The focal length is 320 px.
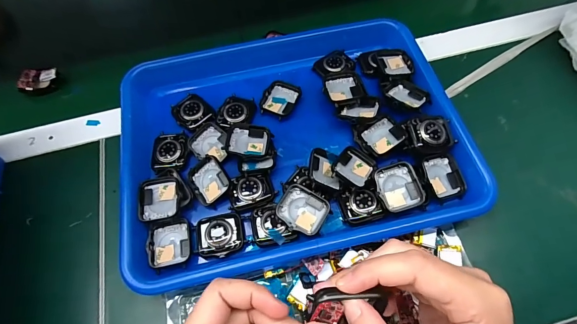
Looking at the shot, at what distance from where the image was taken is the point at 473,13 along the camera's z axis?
941mm

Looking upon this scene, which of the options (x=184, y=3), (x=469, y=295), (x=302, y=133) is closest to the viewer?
(x=469, y=295)

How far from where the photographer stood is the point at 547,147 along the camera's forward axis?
1.104 ft

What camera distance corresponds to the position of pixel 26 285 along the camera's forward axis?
0.321 meters

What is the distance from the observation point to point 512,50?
388 mm

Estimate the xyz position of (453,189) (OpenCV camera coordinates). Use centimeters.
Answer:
(15.6, 2.7, 30.2)

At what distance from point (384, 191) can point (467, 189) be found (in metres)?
0.079

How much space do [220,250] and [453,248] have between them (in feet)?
0.671

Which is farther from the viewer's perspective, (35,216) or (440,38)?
(440,38)

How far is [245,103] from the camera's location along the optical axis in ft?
1.140

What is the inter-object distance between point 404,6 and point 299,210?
214.0 centimetres

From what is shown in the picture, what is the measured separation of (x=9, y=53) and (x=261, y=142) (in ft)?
5.148

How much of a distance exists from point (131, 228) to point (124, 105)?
137 millimetres

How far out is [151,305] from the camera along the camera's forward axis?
0.974 feet

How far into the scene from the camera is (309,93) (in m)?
0.355

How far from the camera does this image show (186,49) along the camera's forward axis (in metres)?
1.326

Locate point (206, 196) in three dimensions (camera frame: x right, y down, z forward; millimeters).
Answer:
(-79, 34, 308)

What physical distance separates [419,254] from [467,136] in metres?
0.185

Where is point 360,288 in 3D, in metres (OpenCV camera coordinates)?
(0.037, 0.066, 0.166)

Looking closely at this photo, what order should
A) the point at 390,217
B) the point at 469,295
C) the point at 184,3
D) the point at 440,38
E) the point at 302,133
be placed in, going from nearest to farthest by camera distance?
the point at 469,295
the point at 390,217
the point at 302,133
the point at 440,38
the point at 184,3

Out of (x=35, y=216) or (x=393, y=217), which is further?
(x=35, y=216)

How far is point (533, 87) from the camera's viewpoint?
36.6cm

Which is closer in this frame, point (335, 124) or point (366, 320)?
point (366, 320)
